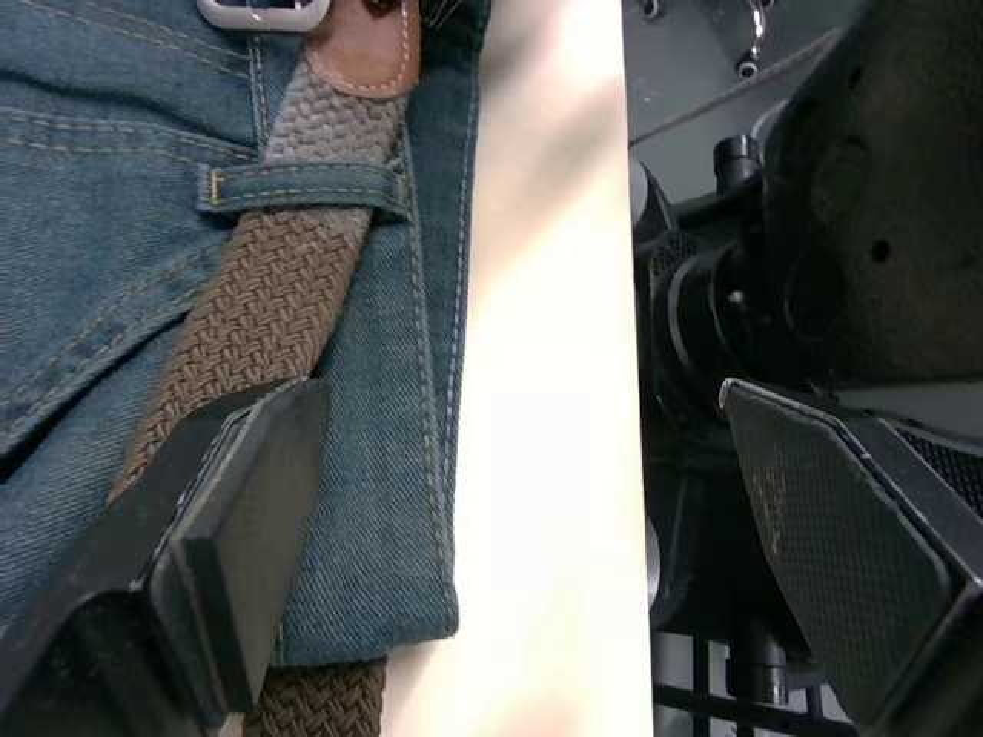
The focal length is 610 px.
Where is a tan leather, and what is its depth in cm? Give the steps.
Location: (363, 52)
Edge pixels: (306, 49), (418, 49)
Apparent size = 418 - 306 = 112 px
True size ~ 2.7 cm
Depth = focal length * true size / apparent size = 610 * 2.7 / 112 = 14.7 cm
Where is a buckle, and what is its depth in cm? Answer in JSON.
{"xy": [268, 22], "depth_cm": 14.0}
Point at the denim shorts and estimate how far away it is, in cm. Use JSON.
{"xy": [131, 99], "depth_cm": 12.7}
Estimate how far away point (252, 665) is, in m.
0.068
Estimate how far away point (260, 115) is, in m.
0.139
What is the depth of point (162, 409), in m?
0.097
